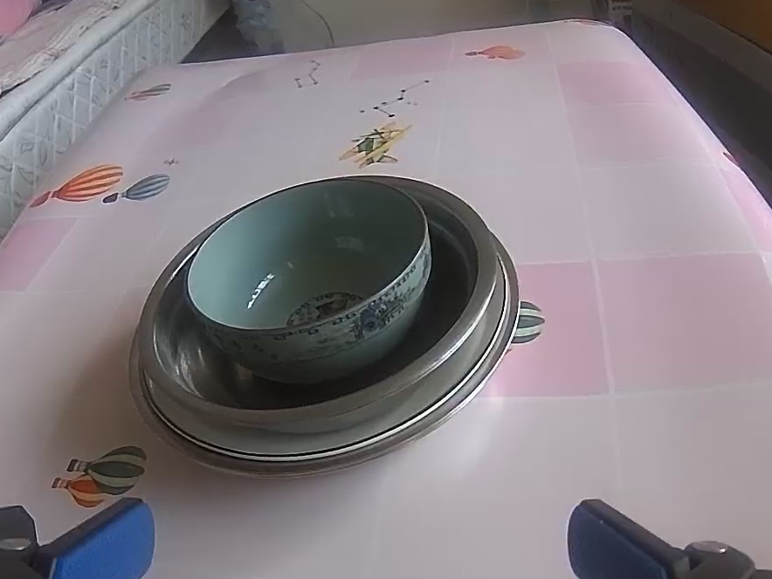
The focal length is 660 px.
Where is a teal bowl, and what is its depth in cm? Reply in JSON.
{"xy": [309, 277], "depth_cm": 34.0}
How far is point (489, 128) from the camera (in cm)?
48.6
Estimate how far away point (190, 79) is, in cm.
70.9
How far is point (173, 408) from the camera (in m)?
0.285
